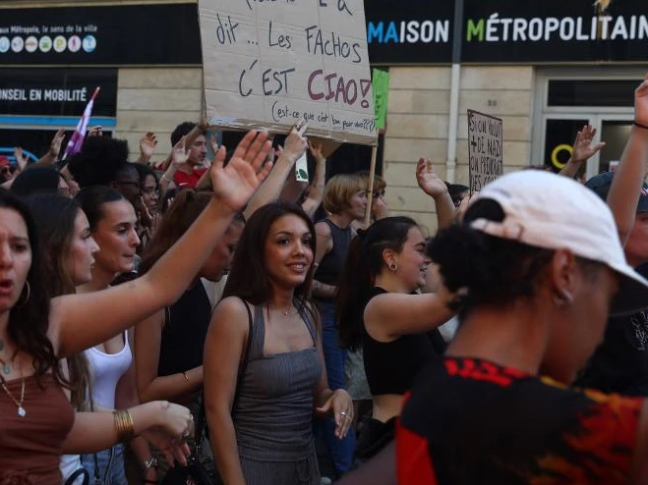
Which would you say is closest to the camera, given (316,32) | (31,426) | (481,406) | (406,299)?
(481,406)

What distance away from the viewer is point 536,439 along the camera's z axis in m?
1.53

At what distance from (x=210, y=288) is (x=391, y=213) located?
31.4 ft

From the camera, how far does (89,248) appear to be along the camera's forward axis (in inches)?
139

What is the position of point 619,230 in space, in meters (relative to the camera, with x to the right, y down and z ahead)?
(0.91, -0.04, 3.27)

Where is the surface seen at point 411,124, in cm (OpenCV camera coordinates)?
(122, -165, 1466)

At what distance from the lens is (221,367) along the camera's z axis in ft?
11.9

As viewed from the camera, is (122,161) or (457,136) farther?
(457,136)

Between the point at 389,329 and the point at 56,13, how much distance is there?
13.7m

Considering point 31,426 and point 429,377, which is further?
point 31,426

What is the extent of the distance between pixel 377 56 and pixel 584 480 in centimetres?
1360

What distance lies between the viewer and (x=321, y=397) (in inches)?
155

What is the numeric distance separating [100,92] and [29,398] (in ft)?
46.8

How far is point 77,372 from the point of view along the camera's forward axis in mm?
3171

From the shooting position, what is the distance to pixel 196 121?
15.4 m

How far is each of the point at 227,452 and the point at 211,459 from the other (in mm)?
341

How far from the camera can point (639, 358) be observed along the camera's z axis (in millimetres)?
3666

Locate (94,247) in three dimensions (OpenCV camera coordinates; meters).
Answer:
(-0.80, 0.02, 3.62)

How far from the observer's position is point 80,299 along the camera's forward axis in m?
2.89

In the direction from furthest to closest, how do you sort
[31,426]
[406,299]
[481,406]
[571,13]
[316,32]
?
[571,13] > [316,32] > [406,299] > [31,426] > [481,406]

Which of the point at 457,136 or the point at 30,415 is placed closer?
the point at 30,415

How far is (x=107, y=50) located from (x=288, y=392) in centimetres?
1315

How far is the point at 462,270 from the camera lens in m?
1.75
